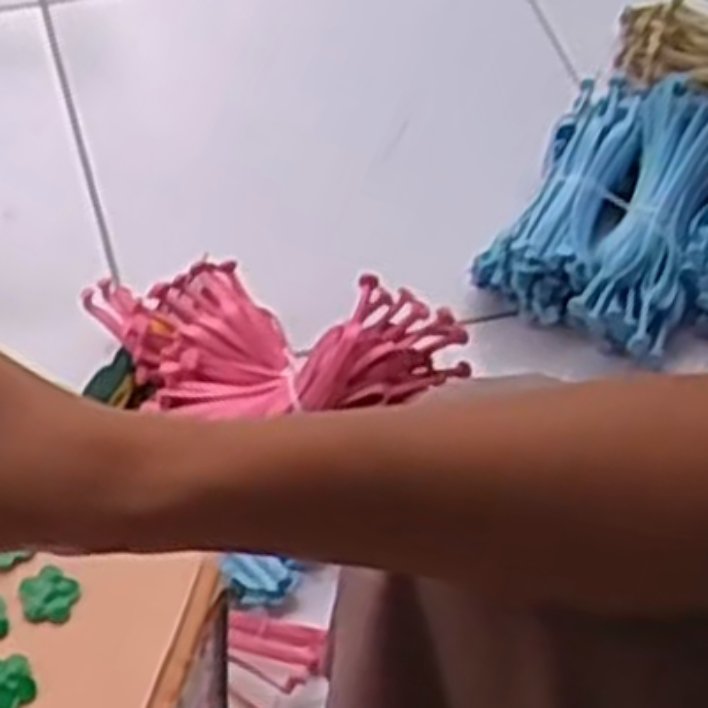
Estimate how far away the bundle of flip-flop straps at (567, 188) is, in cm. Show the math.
Edge pixels: (638, 86), (511, 308)
Physical size ≈ 18.2 cm
Apparent size = √((638 - 511)² + (308 - 86)²) = 256 px
Focal length ≈ 1320 px
Distance = focal length × physical size / apparent size = 1320 × 18.2 / 256 = 93.8 cm
